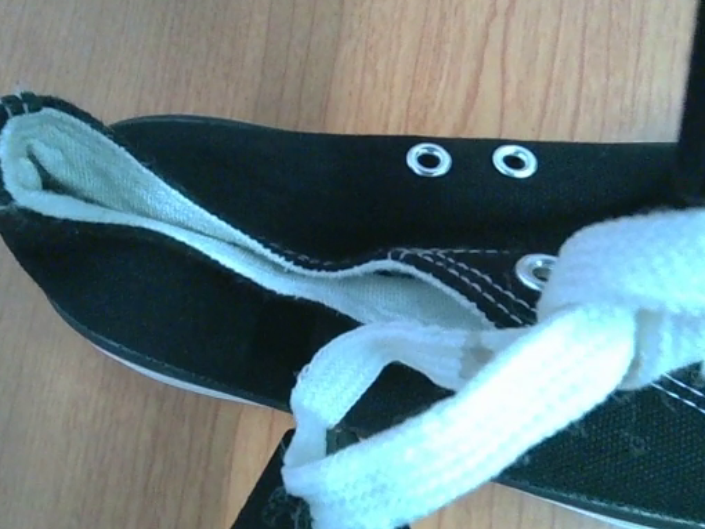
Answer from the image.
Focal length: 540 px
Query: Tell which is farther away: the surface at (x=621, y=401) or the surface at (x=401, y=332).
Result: The surface at (x=621, y=401).
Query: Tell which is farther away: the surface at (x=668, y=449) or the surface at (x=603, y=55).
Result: The surface at (x=603, y=55).
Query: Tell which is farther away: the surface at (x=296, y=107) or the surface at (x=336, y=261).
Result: The surface at (x=296, y=107).
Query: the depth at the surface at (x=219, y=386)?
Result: Around 111 mm.
